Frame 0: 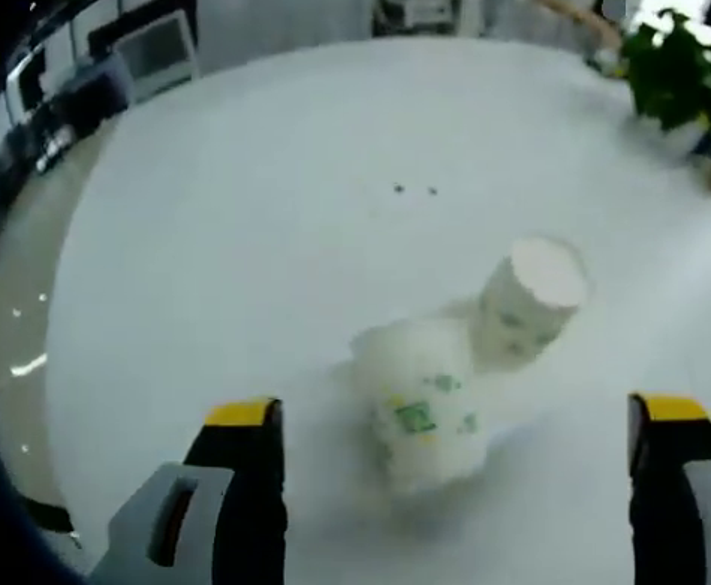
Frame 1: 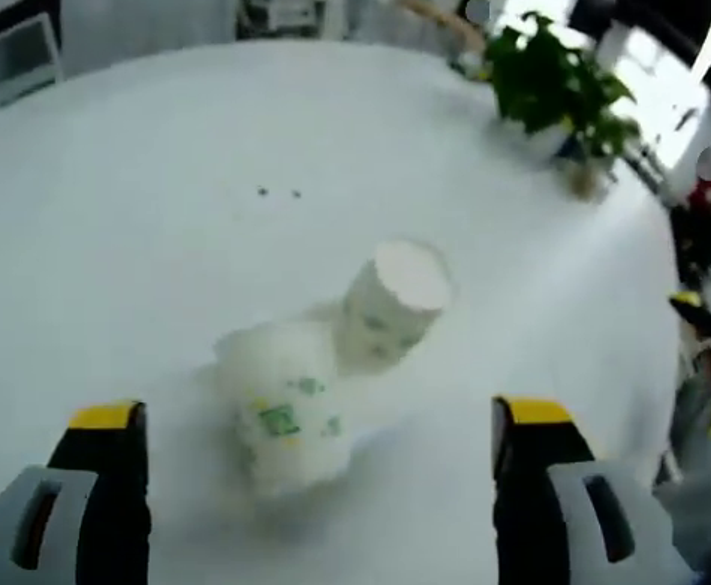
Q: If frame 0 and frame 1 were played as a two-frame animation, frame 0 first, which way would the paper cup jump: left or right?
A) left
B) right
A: A)
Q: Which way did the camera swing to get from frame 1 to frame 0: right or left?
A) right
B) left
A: B)
